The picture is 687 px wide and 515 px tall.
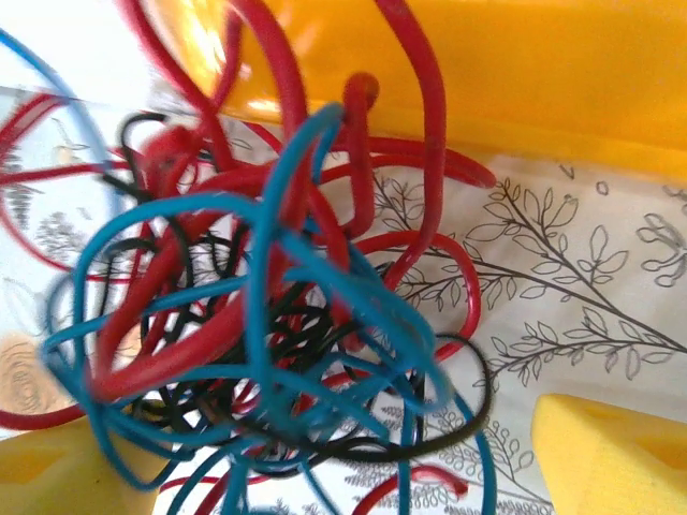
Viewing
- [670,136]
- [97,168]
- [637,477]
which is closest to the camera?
[637,477]

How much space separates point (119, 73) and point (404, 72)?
0.093 meters

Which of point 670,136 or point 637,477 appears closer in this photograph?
point 637,477

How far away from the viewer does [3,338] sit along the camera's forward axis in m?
0.160

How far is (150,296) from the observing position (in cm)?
6.8

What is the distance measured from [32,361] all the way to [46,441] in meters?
0.108

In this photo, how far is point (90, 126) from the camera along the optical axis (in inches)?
5.46

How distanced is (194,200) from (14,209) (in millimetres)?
135

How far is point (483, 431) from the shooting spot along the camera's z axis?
0.105 meters

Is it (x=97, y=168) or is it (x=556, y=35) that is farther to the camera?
(x=97, y=168)

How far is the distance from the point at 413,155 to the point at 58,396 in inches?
6.05

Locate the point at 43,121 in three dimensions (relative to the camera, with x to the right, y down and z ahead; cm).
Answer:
(-10.7, -4.8, 14.6)

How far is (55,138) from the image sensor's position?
144 mm

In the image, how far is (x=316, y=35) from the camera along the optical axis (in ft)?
0.359

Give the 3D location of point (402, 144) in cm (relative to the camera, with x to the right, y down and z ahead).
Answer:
(1.3, -2.7, 10.0)

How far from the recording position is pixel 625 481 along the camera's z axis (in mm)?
64

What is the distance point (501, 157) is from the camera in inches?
3.89
